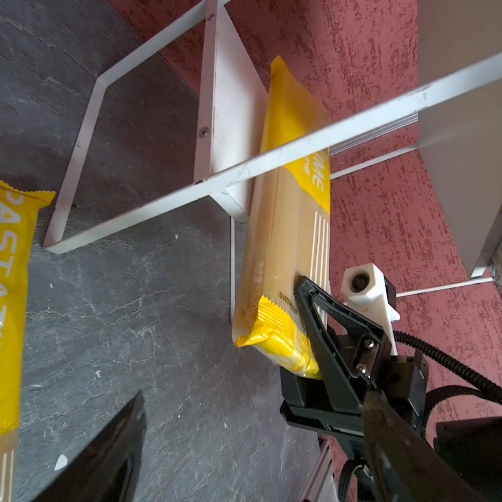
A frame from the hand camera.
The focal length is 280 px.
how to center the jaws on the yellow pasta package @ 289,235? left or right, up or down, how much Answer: 0.024 m to the right, 0.008 m up
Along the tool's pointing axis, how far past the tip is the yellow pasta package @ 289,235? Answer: 0.115 m
